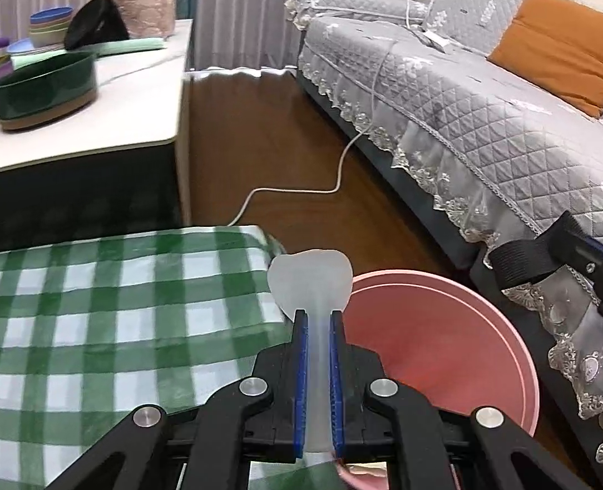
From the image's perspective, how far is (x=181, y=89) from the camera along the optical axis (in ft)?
1.227

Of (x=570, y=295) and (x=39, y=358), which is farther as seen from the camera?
(x=570, y=295)

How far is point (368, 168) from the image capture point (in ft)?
3.557

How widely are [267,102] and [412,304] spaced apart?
53.10 inches

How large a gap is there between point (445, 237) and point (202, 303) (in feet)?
1.997

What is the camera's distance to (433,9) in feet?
4.560

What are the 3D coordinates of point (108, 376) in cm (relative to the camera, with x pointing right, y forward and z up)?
(-14.1, 20.8, -9.6)

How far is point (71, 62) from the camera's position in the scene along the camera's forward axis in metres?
0.330

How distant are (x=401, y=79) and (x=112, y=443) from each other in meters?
0.891

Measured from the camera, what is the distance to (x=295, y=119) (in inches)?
52.89

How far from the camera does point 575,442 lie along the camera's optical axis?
1.360 feet

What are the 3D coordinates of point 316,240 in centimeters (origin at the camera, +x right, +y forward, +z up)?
(3.6, 79.9, 1.0)

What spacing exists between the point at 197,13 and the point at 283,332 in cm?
201.1

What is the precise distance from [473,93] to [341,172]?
0.534 m

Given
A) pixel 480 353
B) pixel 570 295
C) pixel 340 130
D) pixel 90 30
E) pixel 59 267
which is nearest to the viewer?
pixel 59 267

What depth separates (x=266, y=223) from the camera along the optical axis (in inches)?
32.41

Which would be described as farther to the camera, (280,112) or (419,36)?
(280,112)

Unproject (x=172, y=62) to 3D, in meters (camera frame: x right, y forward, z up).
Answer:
(-0.218, 0.481, 0.299)

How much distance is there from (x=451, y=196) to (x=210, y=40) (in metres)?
1.767

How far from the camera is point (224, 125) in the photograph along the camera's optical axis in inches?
49.13

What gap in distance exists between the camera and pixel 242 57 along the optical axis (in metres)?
1.854

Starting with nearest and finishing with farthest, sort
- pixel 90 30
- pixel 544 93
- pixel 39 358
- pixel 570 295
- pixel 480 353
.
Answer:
pixel 39 358 → pixel 480 353 → pixel 570 295 → pixel 90 30 → pixel 544 93

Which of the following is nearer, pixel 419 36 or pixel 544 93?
pixel 544 93
